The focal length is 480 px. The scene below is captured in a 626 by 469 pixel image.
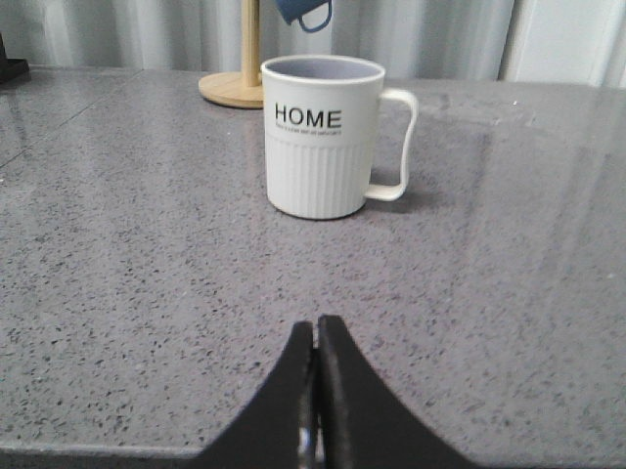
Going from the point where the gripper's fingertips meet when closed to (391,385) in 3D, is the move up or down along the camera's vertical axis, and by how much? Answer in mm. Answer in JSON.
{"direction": "down", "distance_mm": 40}

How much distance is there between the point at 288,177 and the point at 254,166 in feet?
0.328

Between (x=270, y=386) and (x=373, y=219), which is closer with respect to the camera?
(x=270, y=386)

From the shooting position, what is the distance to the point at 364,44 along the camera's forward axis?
0.761 metres

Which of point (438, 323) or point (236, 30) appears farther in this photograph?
point (236, 30)

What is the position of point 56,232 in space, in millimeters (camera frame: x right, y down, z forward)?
(-165, 6, 315)

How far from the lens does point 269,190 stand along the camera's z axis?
357 millimetres

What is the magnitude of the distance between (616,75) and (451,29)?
26.5 centimetres

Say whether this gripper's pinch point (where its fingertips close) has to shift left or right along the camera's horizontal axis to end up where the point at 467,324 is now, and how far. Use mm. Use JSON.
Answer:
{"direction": "right", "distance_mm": 79}

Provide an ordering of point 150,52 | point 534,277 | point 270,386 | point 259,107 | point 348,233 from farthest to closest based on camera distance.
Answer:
point 150,52
point 259,107
point 348,233
point 534,277
point 270,386

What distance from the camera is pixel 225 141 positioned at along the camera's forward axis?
0.477 metres

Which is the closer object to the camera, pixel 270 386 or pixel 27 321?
pixel 270 386

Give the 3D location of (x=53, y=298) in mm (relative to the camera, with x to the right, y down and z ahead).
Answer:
(-136, 40, 257)

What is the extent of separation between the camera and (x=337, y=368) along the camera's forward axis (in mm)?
88

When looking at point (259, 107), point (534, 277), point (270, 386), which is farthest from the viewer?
point (259, 107)

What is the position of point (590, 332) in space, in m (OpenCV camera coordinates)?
(0.145, 0.057, 0.252)

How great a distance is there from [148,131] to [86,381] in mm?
330

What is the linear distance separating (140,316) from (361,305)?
0.116 metres

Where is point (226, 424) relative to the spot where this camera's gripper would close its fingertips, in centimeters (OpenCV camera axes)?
(-3.6, 4.9, 7.7)

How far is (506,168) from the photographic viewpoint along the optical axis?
445 mm

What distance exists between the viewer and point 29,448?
18.1cm

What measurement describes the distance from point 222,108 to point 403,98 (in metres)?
0.310

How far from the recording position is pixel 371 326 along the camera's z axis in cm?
24.8

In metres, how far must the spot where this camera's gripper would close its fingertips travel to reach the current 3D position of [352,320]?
0.137

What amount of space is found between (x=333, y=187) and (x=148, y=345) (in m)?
0.160

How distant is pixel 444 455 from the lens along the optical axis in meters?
0.062

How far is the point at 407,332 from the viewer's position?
24.6cm
